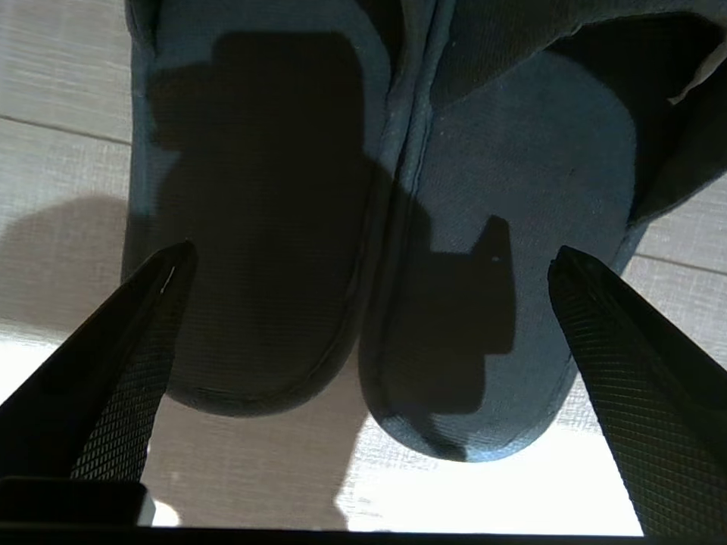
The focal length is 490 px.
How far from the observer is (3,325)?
6.58 inches

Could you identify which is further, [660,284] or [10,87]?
[660,284]

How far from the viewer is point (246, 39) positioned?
0.16m

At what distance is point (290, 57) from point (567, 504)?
19.7 cm

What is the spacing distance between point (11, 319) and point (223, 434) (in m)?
0.09

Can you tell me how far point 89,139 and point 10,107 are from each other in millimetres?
28

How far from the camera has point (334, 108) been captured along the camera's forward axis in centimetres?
16.8

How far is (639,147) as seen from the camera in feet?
0.58

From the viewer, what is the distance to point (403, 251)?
176 mm

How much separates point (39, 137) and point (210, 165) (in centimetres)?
5.8

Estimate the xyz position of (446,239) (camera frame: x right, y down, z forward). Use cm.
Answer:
(2.9, -1.2, 17.6)

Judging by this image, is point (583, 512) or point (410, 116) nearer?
point (410, 116)

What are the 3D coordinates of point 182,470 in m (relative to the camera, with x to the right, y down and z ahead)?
(-0.068, 0.074, 0.181)

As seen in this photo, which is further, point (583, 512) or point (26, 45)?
point (583, 512)

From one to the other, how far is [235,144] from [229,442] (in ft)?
0.36

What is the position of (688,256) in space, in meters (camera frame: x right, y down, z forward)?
(0.120, -0.006, 0.190)

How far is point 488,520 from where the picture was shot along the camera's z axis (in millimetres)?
196

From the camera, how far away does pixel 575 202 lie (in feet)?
0.58

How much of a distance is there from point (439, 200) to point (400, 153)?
21mm

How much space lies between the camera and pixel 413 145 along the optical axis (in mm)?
170

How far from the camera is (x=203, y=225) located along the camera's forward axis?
0.17 metres
